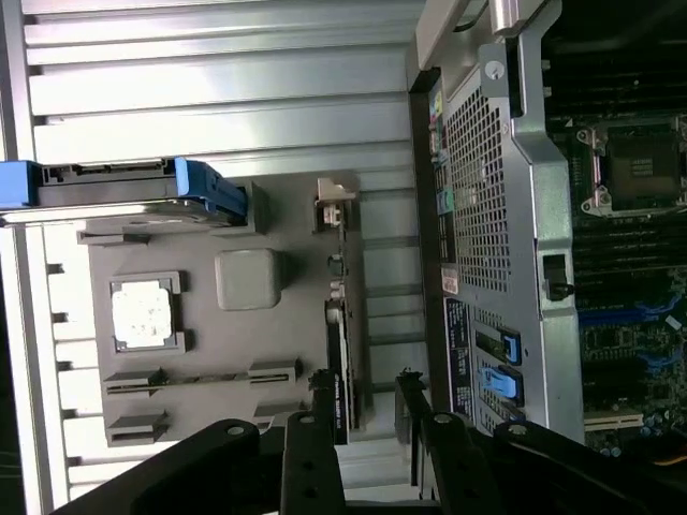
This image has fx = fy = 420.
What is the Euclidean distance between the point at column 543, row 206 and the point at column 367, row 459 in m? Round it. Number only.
0.26
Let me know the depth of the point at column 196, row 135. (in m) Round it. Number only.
0.34
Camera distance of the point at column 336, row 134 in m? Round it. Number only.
0.34
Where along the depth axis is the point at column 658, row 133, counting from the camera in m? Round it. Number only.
0.33
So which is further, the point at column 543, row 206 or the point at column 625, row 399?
point at column 625, row 399
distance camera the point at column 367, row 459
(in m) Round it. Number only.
0.35
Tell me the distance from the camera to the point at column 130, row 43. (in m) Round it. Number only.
0.34
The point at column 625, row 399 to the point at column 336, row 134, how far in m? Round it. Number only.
0.31
